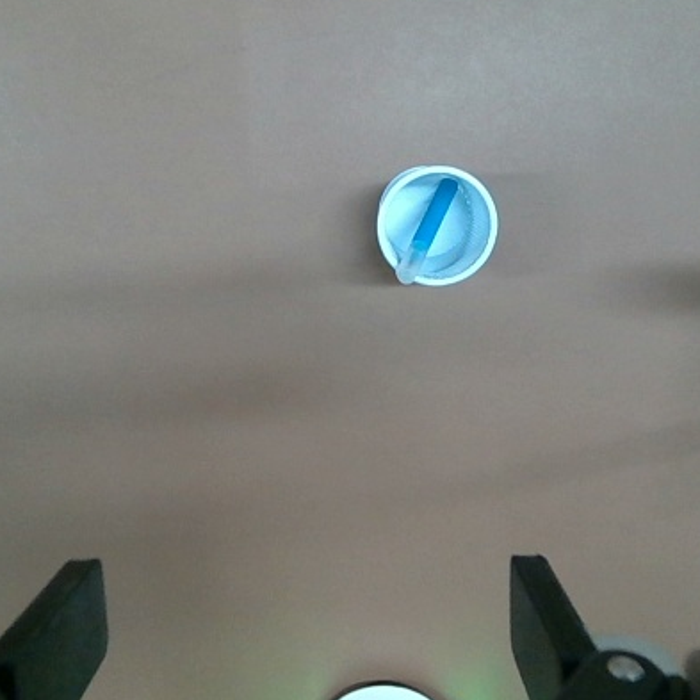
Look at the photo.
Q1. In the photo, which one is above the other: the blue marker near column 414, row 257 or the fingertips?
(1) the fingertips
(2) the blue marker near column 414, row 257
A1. 2

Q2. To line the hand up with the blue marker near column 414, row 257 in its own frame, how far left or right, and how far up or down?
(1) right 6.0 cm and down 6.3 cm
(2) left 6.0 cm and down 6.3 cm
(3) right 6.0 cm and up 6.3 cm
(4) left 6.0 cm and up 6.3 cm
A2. 3

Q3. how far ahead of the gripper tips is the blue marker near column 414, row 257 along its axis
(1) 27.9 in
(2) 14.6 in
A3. 2

